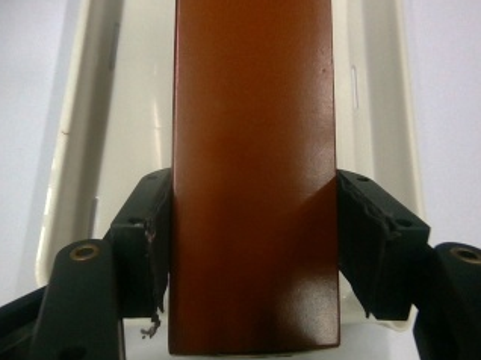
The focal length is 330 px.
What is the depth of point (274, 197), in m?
0.080
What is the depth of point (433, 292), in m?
0.063
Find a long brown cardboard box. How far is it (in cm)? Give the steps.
Pixel: (253, 150)
Endpoints: (174, 176), (335, 176)
Size in pixels = 335 - 174 = 161 px
Physical size ≈ 4.0 cm
Distance = focal length · physical size / size in pixels = 330 · 4.0 / 161 = 8.2 cm
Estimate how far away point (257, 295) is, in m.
0.078
